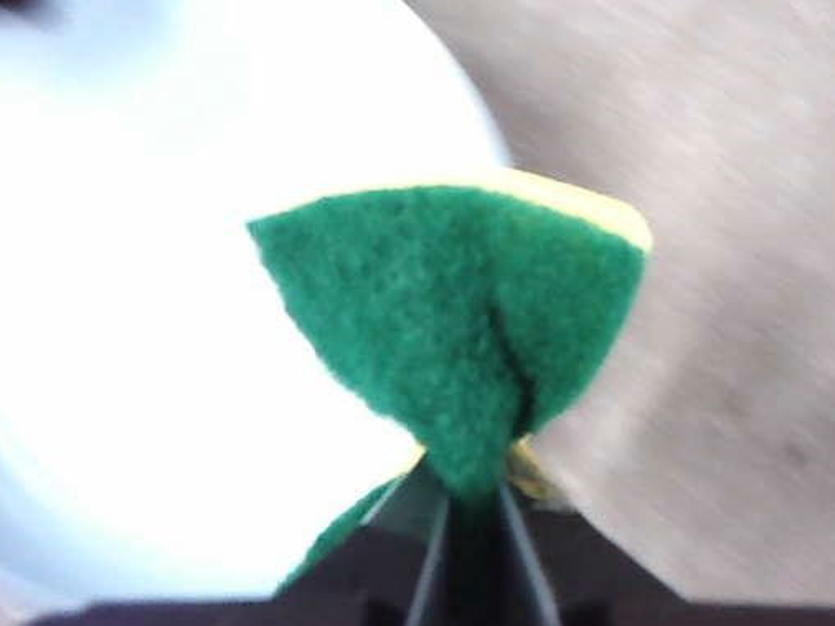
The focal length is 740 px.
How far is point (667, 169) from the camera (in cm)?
28.5
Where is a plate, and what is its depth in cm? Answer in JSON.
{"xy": [147, 316], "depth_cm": 24.1}
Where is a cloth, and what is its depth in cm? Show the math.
Position in the image: (451, 316)
Endpoints: (377, 188), (583, 391)
Apparent size = √((583 − 377)² + (391 − 188)²) = 289 px
Real size ≈ 4.5 cm
Depth = focal length × real size ÷ apparent size = 740 × 4.5 ÷ 289 = 11.5 cm
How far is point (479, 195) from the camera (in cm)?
11.6
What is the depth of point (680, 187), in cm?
28.2
